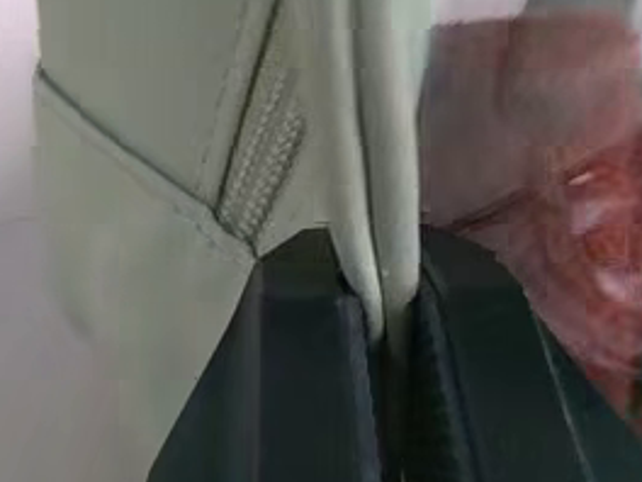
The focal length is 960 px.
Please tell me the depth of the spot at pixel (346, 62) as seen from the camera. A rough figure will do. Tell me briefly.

Relative to the camera, the spot at pixel (346, 62) sits at a depth of 7 centimetres.

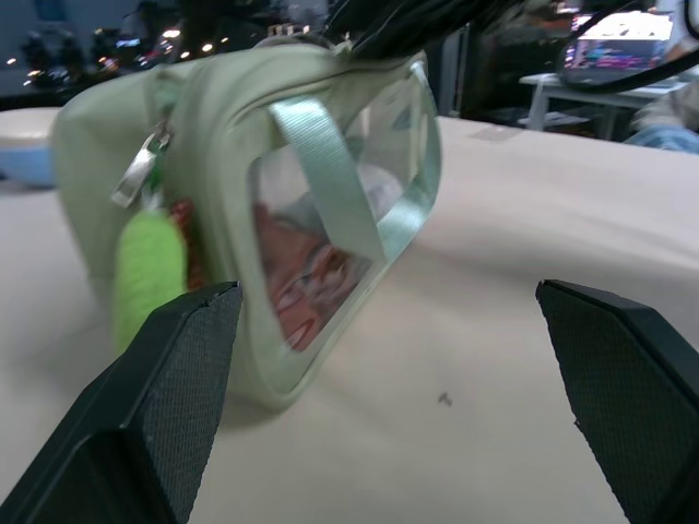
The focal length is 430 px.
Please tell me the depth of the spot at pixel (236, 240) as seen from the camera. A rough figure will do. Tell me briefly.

Relative to the camera, the spot at pixel (236, 240) sits at a depth of 16 centimetres.

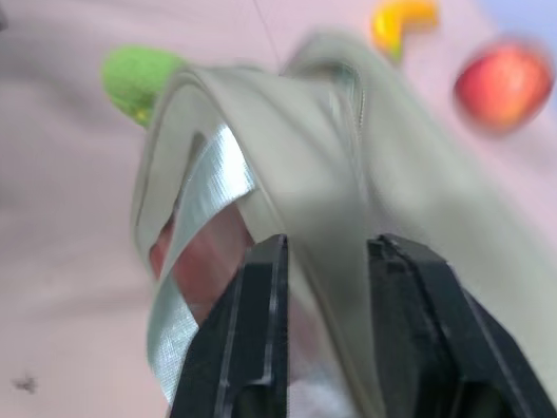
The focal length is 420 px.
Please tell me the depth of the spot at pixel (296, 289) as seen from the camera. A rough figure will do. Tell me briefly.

Relative to the camera, the spot at pixel (296, 289) sits at a depth of 10 centimetres.

